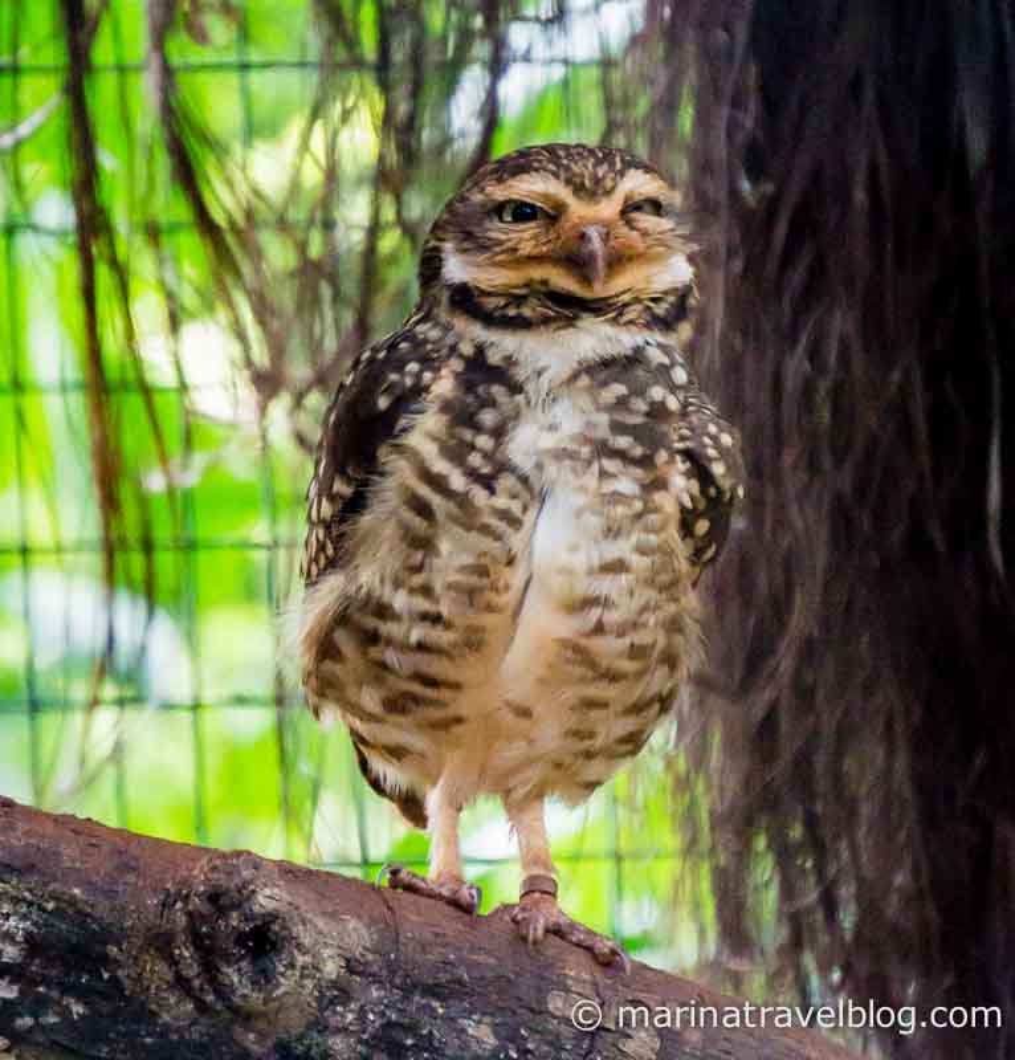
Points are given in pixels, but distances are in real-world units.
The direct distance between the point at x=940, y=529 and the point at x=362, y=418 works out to 180 millimeters.
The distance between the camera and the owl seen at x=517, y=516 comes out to 814 millimeters.
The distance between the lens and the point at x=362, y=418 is 845 millimeters.
